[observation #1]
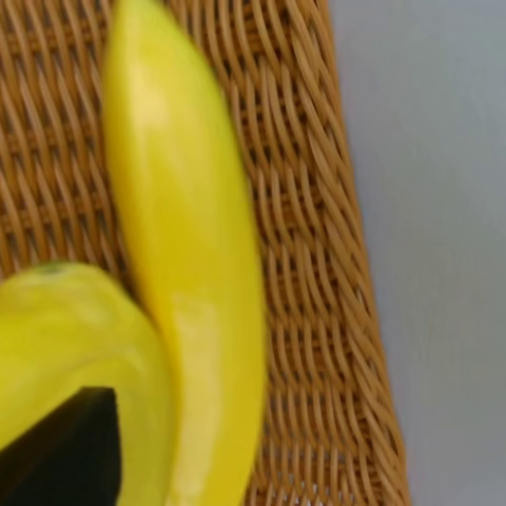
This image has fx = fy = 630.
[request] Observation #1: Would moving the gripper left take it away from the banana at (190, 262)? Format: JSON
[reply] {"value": false}
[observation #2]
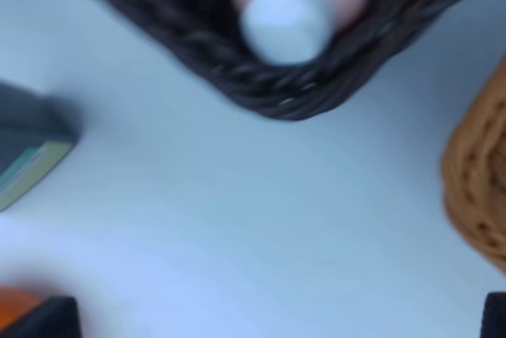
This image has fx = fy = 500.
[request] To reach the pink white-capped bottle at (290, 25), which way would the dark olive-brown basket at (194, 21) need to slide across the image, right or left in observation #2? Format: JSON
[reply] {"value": "right"}
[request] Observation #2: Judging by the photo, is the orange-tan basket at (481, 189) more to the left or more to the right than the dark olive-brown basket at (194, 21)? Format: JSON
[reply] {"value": "right"}
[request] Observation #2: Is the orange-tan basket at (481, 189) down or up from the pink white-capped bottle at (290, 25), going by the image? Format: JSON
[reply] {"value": "down"}
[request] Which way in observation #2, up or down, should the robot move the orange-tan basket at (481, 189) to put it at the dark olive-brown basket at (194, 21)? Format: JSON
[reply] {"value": "up"}
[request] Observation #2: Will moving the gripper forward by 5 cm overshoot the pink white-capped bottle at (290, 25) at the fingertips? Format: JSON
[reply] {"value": false}
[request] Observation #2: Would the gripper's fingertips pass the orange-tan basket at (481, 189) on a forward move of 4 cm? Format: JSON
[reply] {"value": false}
